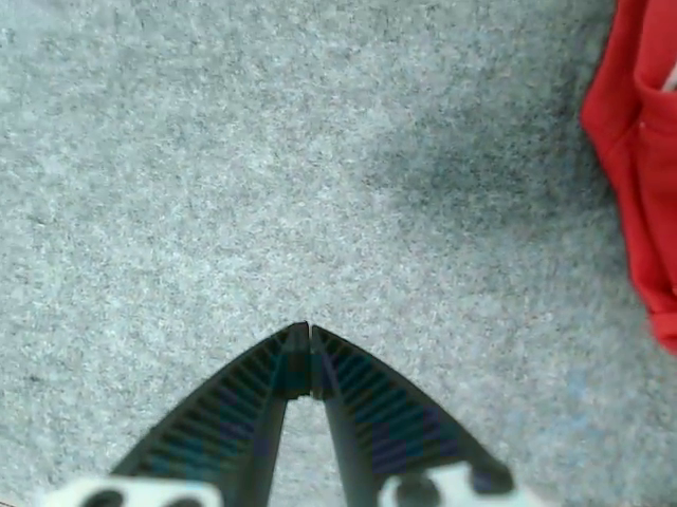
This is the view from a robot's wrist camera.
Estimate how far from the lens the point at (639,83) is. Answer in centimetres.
Looks like 13.5 cm.
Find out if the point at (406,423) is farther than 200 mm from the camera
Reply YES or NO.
NO
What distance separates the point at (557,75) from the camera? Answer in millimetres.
Roughly 164 mm from the viewpoint.
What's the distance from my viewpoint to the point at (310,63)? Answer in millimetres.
The point at (310,63) sits about 181 mm away.
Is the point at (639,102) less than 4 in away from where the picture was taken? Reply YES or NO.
NO
